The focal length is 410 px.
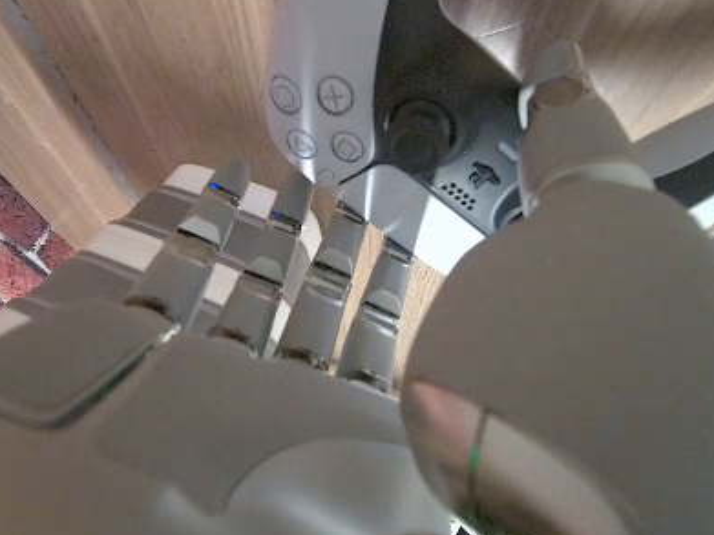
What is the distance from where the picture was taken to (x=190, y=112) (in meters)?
0.299

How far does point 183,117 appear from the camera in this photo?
1.008 feet

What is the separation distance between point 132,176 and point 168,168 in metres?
0.069

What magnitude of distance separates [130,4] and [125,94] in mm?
85

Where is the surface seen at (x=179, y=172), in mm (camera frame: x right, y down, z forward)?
(-148, -74, 336)

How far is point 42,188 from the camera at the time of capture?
0.544 meters

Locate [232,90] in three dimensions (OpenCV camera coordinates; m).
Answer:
(-0.082, -0.108, 0.265)

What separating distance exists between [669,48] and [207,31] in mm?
229

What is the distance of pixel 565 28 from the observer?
165 mm

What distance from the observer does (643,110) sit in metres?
0.177

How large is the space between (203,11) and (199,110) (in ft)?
0.256

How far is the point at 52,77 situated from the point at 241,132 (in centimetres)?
18.4

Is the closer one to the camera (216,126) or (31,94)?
(216,126)

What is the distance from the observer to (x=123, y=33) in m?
0.263

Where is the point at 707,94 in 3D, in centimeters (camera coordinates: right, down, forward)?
(14.0, -6.5, 16.3)

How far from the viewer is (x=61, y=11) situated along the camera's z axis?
269 mm

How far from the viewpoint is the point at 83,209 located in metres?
0.543

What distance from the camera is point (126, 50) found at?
274 mm

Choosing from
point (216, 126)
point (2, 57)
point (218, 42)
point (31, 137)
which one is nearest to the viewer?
point (218, 42)

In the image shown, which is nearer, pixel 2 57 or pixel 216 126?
pixel 216 126

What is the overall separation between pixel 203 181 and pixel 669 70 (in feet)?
0.986

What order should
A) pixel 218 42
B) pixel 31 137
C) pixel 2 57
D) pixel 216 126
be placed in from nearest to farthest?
pixel 218 42 < pixel 216 126 < pixel 2 57 < pixel 31 137
